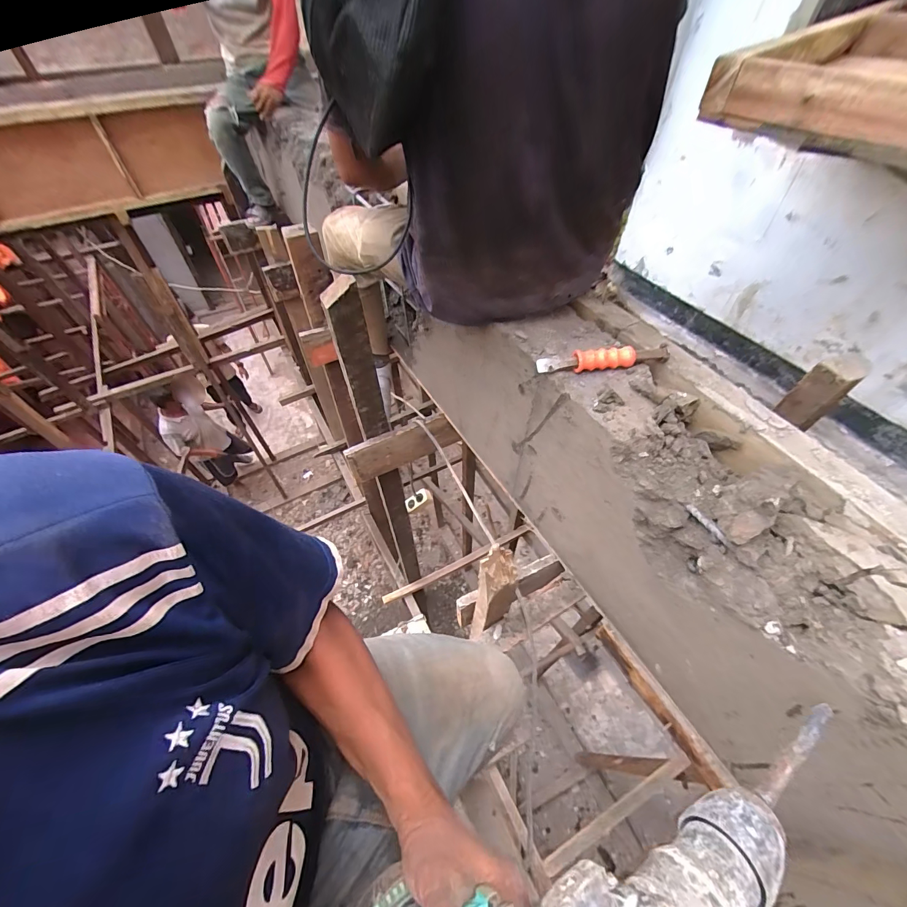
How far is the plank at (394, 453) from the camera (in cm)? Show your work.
Opposite edges: (349, 468), (451, 424)
Real size ≈ 32.3 cm
Apparent size = √((451 − 349)² + (468 − 424)²) = 111 px
Focal length ≈ 390 px
Depth = focal length × real size / apparent size = 390 × 32.3 / 111 = 113.5 cm
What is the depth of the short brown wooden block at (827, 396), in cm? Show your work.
Opposite edges: (787, 422), (856, 354)
Real size ≈ 16.1 cm
Apparent size = √((856 − 787)² + (422 − 354)²) = 97 px
Depth = focal length × real size / apparent size = 390 × 16.1 / 97 = 64.7 cm
